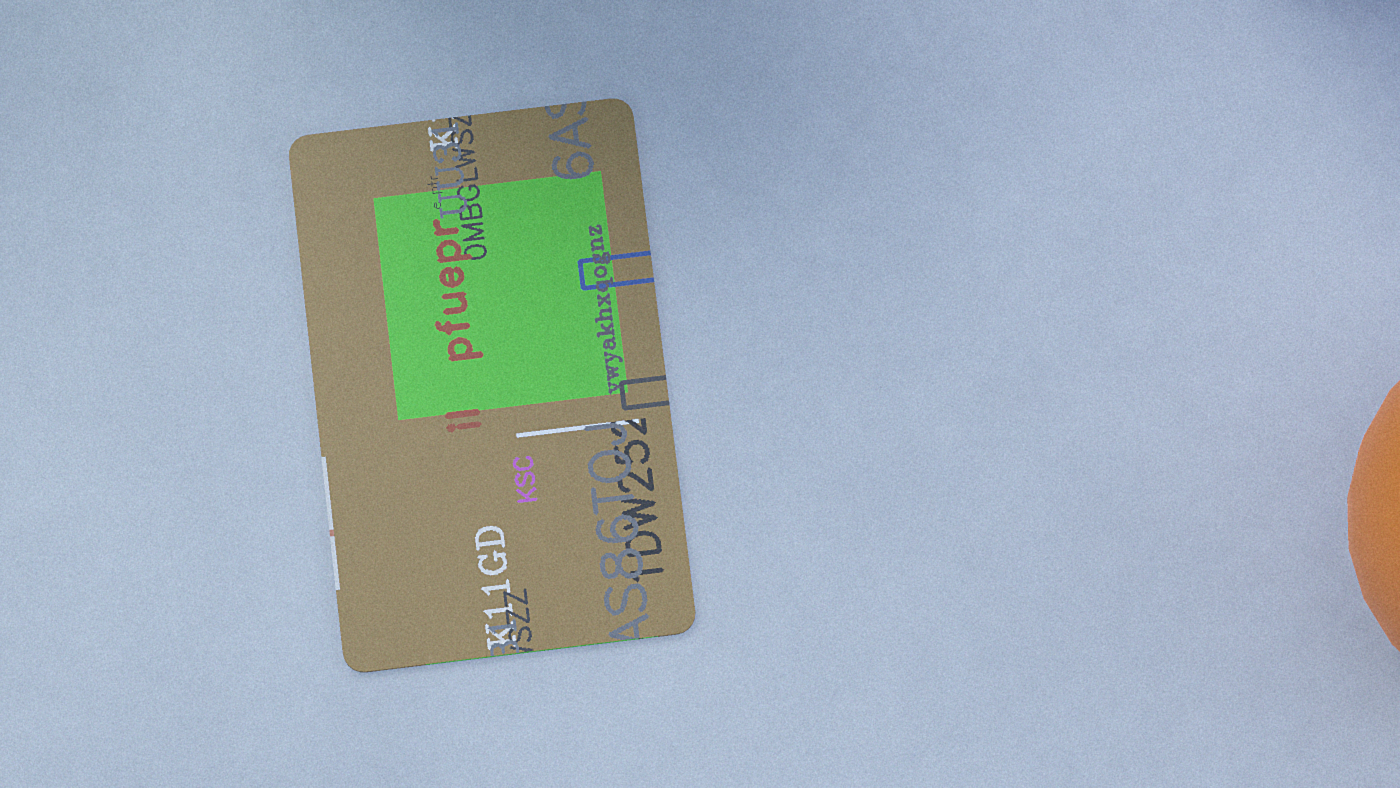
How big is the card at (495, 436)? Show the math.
Real size ≈ 8.6 cm
Endpoints: (457, 117), (521, 653)
Size in the image = √((521 - 457)² + (653 - 117)²) = 540 px
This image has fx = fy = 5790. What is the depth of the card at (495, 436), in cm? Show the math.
Distance = focal length · real size / size in the image = 5790 · 8.6 / 540 = 92.2 cm
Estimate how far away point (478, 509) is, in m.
0.885
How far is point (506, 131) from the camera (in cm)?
90.1
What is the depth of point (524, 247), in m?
0.896
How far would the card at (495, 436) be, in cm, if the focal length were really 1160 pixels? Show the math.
Distance = focal length · real size / size in the image = 1160 · 8.6 / 540 = 18.5 cm
